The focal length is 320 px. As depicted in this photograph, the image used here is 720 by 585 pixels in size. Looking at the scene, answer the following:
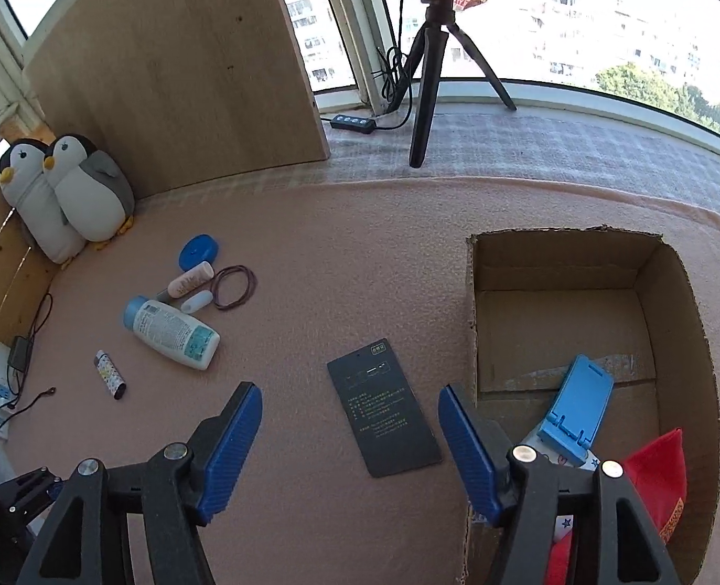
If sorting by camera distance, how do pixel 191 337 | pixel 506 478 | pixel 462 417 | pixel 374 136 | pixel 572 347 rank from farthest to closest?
1. pixel 374 136
2. pixel 191 337
3. pixel 572 347
4. pixel 462 417
5. pixel 506 478

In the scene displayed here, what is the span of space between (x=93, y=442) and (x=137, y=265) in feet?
0.812

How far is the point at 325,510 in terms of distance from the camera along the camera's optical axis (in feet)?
0.608

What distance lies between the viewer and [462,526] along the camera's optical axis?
0.161 m

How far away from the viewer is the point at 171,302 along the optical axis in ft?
1.044

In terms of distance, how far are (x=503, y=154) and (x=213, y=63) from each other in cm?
35.7

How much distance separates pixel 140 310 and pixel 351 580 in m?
0.317

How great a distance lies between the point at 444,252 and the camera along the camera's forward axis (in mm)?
269

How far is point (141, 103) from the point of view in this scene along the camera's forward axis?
1.086 ft

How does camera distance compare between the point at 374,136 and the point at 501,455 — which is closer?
the point at 501,455

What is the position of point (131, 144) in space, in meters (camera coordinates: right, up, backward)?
(-0.367, 0.246, -0.390)

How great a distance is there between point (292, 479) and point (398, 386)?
0.103m

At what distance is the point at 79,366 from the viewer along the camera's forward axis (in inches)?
12.34

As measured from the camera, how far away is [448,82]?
15.55 inches

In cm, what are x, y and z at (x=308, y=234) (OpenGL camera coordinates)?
(-5.1, 5.8, -31.7)

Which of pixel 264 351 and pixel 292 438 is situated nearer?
pixel 292 438

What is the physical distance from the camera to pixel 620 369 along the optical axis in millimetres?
176
